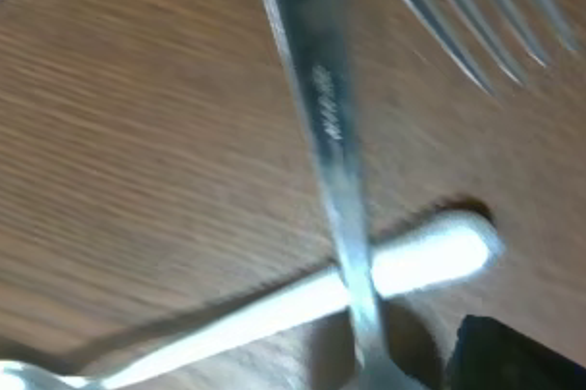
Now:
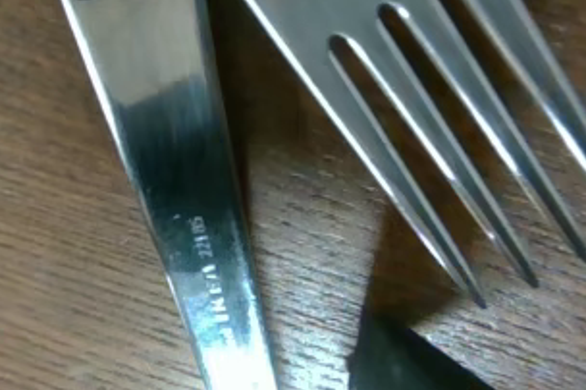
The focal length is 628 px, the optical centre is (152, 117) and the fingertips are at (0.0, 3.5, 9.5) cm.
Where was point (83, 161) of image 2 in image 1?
[244, 41]
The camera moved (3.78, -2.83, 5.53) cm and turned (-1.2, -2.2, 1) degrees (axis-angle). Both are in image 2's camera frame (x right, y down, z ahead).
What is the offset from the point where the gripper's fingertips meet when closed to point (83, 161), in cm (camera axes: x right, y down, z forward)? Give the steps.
Match in image 1: (244, 41)
Lens distortion: small
Without the rotation = (244, 41) rotated by (1.2, 2.2, -1) degrees = (268, 25)
Shift in x = 268 - 83 = 185 px
Pixels from centre = 268 - 152 = 116 px
Depth = (focal length · move right - pixels from centre · move ahead) / shift = (628 · 3.78 - 116 · 5.53) / 185 = (2373.84 - 641.48) / 185 = 1732.36 / 185 = 9.4 cm
Right of the camera = (x - centre x) · depth / focal length = (83 - 152) · 9.4 / 628 = -1.0 cm
Down from the camera = (y - centre y) · depth / focal length = (161 - 117) · 9.4 / 628 = 0.7 cm
Offset = (right, down, depth) - fingertips = (-1.0, 0.7, 9.4) - (0.0, 3.5, 9.5) = (-1.0, -2.8, -0.1) cm
Between the fingers? no
